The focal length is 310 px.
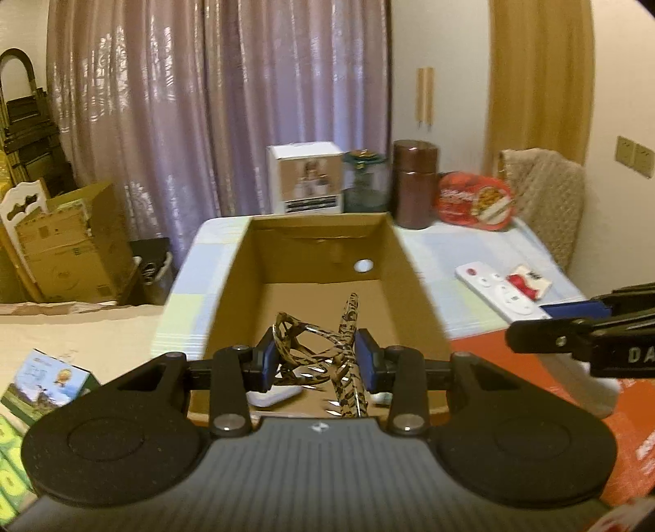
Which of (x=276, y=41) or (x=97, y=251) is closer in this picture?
(x=97, y=251)

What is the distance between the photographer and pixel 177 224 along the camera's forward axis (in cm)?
160.4

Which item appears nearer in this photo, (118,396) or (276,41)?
(118,396)

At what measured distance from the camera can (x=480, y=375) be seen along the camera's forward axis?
80 mm

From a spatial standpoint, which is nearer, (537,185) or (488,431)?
(488,431)

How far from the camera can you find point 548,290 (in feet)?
1.57

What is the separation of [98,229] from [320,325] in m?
0.91

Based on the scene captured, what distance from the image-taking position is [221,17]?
1007 millimetres

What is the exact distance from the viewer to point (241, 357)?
0.10 meters

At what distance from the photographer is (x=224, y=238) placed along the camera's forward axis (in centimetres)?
66.8

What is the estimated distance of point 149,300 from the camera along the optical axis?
1326mm

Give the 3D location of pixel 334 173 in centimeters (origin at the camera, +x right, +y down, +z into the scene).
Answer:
(3.0, -17.5, 60.2)

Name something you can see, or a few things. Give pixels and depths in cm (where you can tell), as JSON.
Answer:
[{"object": "white carton", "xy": [305, 178], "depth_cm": 58.9}, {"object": "red food tub", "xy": [475, 201], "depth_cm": 66.8}, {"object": "remote", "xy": [500, 293], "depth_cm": 47.3}, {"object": "brown canister", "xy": [416, 184], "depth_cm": 64.4}, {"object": "glass jar", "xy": [364, 180]}, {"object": "open cardboard box", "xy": [397, 280], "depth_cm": 41.3}]

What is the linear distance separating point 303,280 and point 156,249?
1312mm

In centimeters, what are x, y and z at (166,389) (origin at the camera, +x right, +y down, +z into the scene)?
(-4.2, 3.5, 7.0)

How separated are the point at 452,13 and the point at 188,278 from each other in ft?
3.48

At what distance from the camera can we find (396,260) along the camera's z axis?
1.340 feet

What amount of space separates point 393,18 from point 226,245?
52.28 inches
